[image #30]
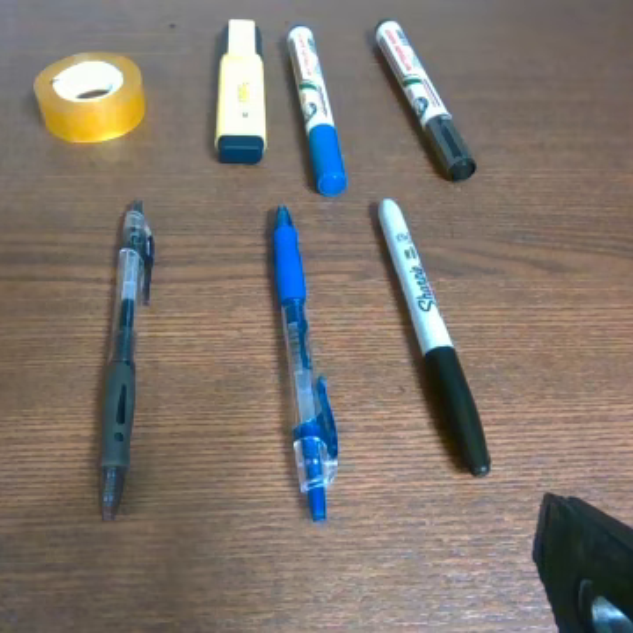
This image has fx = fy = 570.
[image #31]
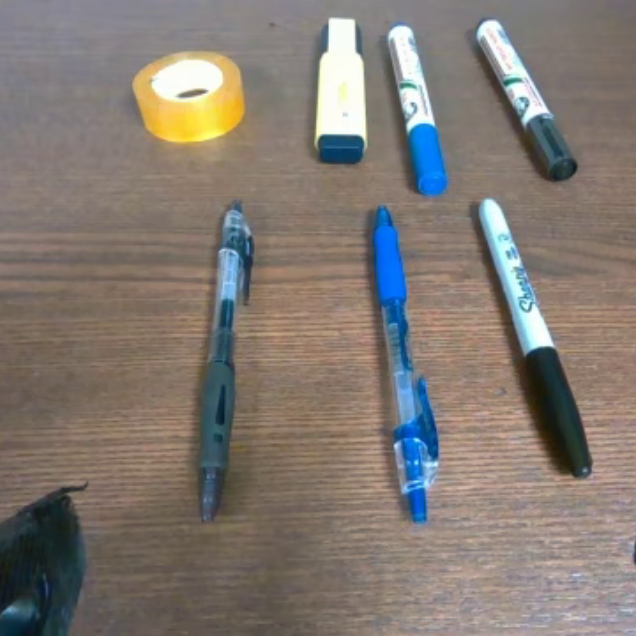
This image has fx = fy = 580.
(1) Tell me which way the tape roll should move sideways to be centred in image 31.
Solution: right
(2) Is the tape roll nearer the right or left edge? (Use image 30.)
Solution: left
